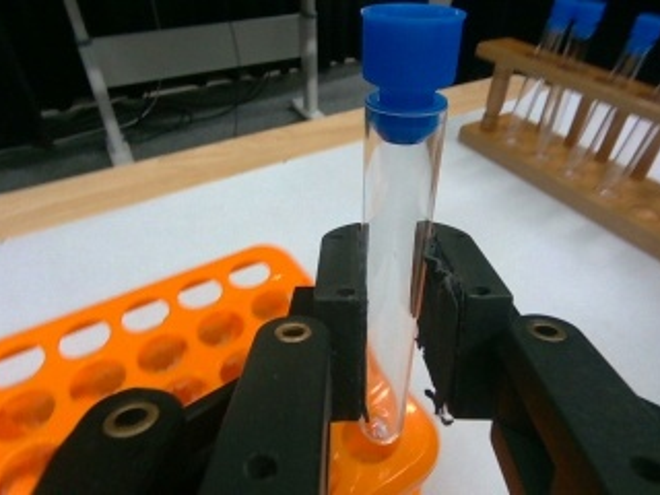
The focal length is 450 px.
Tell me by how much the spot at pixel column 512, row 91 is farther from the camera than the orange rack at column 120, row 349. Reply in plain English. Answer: 37.9 centimetres.
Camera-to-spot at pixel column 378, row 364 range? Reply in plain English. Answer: Close to 9.5 centimetres.
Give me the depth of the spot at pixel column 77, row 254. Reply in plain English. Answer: Around 27.9 centimetres.
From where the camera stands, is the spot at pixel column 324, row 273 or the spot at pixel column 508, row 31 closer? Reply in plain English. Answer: The spot at pixel column 324, row 273 is in front.
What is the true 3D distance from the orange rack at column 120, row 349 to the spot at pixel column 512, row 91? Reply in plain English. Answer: Straight line: 53.8 centimetres.
